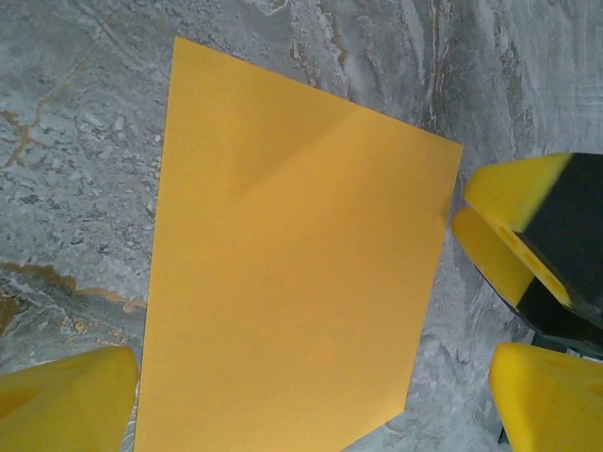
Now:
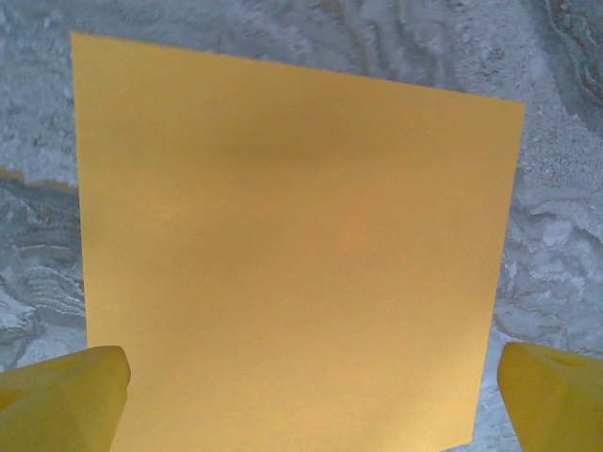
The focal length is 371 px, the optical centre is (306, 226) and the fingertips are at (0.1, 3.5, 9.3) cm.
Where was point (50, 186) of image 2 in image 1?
[98, 295]
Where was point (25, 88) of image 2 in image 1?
[113, 195]
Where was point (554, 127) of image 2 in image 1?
[446, 274]
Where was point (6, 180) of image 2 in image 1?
[55, 286]
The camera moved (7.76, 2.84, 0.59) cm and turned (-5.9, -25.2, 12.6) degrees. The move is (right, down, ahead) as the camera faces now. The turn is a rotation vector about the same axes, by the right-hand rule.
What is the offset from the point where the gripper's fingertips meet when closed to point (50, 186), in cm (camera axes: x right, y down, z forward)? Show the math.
Same point in image 1: (98, 295)
Lens distortion: small
Without the rotation = (98, 295) rotated by (5.9, 25.2, -12.6) degrees = (293, 271)
Parallax in x = 293 - 50 = 243 px
Pixels from centre = 293 - 306 = -13 px
Depth = (focal length · move right - pixels from centre · move ahead) / parallax = (371 · 7.76 - (-13) · 0.59) / 243 = (2878.96 - (-7.67)) / 243 = 2886.63 / 243 = 11.9 cm
Right of the camera = (x - centre x) · depth / focal length = (50 - 306) · 11.9 / 371 = -8.2 cm
Down from the camera = (y - centre y) · depth / focal length = (186 - 226) · 11.9 / 371 = -1.3 cm
From the fingertips = (right, down, depth) - fingertips = (-8.2, -1.3, 11.9) - (0.1, 3.5, 9.3) = (-8.3, -4.8, 2.6) cm
Between the fingers? no
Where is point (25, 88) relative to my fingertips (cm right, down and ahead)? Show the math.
Same point in image 1: (113, 195)
Lens distortion: small
Without the rotation = (113, 195) rotated by (5.9, 25.2, -12.6) degrees = (284, 183)
Parallax in x = 284 - 25 = 259 px
Pixels from centre = 284 - 306 = -22 px
Depth = (focal length · move right - pixels from centre · move ahead) / parallax = (371 · 7.76 - (-22) · 0.59) / 259 = (2878.96 - (-12.98)) / 259 = 2891.94 / 259 = 11.2 cm
Right of the camera = (x - centre x) · depth / focal length = (25 - 306) · 11.2 / 371 = -8.5 cm
Down from the camera = (y - centre y) · depth / focal length = (88 - 226) · 11.2 / 371 = -4.2 cm
From the fingertips = (right, down, depth) - fingertips = (-8.5, -4.2, 11.2) - (0.1, 3.5, 9.3) = (-8.6, -7.7, 1.9) cm
Between the fingers? no
